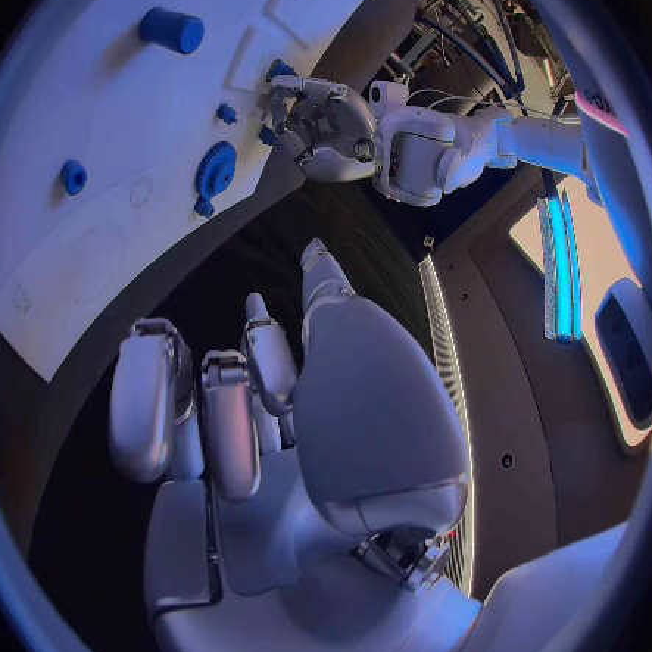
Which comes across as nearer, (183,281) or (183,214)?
(183,214)

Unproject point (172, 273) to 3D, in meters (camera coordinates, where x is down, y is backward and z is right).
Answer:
(-0.071, -0.262, -0.249)

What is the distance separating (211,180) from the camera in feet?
0.593

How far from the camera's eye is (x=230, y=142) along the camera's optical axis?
184 mm

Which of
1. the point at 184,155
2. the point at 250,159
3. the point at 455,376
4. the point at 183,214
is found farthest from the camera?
the point at 455,376

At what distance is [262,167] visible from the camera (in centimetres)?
31.0

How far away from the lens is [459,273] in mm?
2081

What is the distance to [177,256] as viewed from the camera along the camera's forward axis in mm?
248

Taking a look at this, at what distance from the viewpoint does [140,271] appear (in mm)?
163

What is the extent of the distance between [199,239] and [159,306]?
4.62 inches

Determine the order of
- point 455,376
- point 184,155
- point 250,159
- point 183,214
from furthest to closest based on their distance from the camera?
point 455,376 → point 250,159 → point 183,214 → point 184,155

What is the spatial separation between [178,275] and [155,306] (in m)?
0.061

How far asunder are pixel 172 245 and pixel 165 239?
0.023m

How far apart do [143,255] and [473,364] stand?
6.410 feet

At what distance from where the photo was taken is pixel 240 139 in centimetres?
19.7

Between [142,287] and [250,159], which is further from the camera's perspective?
[250,159]

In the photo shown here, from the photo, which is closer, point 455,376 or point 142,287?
point 142,287

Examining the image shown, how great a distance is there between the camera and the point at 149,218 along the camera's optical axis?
136 mm

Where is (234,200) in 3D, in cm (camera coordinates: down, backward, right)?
(-17.8, -30.1, -15.8)

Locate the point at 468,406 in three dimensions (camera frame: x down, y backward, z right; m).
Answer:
(0.487, -1.262, 1.102)

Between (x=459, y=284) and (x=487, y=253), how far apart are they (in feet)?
1.673

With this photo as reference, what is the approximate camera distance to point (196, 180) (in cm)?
17.0

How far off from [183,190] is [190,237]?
10.9cm
